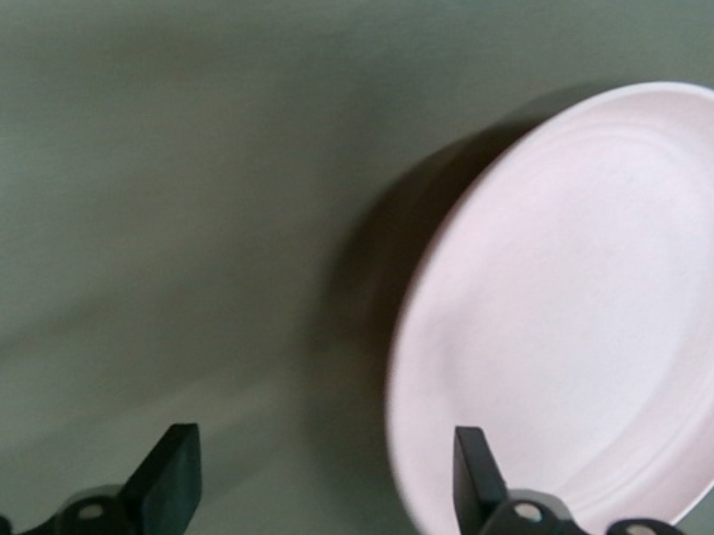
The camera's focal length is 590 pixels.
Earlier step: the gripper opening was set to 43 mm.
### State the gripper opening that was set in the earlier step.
43 mm

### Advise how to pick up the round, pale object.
Grip it gently by the rim.

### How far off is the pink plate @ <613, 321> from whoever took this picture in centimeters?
24.3

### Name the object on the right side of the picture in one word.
Plate

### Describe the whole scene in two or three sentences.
A pale, pinkish-white round plate lies on a plain grey-green surface, partly cut off by the right edge of the view. It casts a dark shadow to its left. Two black gripper fingers reach in from the bottom of the frame.

